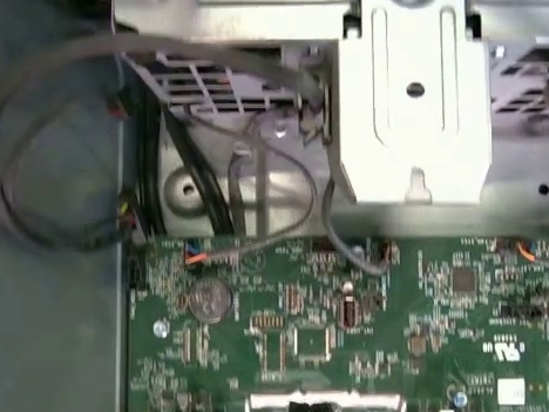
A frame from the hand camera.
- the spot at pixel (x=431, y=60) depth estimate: 14.8 cm
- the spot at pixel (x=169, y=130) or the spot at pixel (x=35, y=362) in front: The spot at pixel (x=35, y=362)
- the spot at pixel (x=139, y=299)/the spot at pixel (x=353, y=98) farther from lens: The spot at pixel (x=139, y=299)
